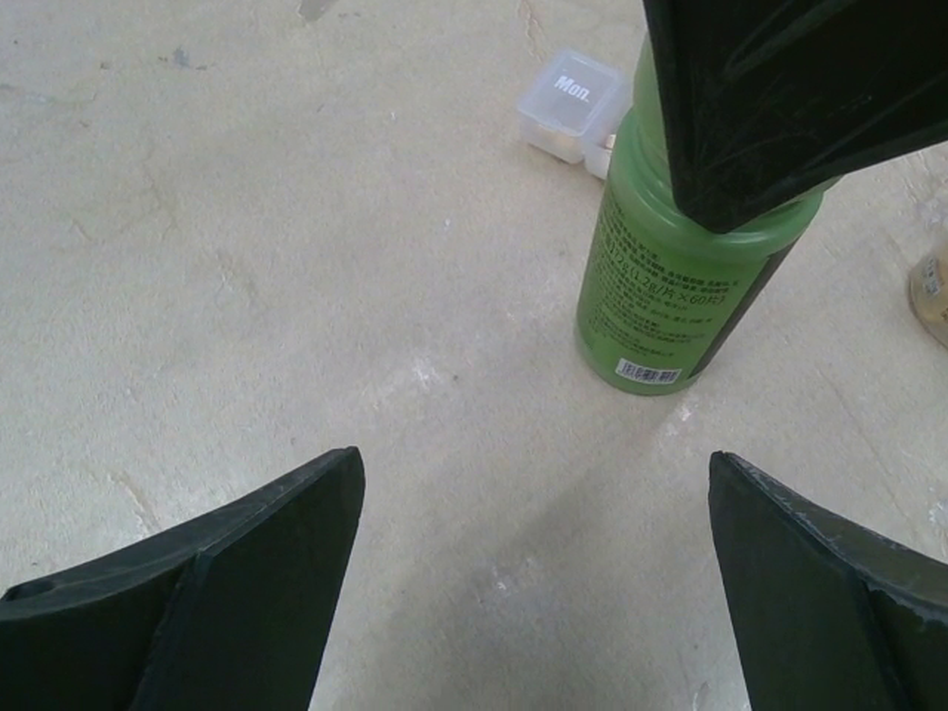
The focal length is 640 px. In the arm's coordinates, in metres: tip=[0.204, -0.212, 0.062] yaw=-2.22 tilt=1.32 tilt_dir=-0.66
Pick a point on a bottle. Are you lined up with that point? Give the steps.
Bottle: pixel (677, 274)
Going straight down, the gripper lands at: (528, 518)
Gap right in the picture ≈ 0.032 m
Gap up in the picture ≈ 0.041 m
Picture right, in the arm's axes = (cos(yaw), sin(yaw)) = (cos(-2.22), sin(-2.22)) = (-0.605, -0.797)
Picture up, in the arm's axes = (-sin(yaw), cos(yaw)) = (0.797, -0.605)
Move = gap right × picture right + gap up × picture up = 0.032 × (-0.605, -0.797) + 0.041 × (0.797, -0.605) = (0.013, -0.050) m
Goal = tip + move = (0.204, -0.212) + (0.013, -0.050) = (0.217, -0.262) m
Distance to move = √(0.013² + (-0.050)²) = 0.052 m
Lined up (within 0.02 m)? 0.052 ≥ 0.02, so no
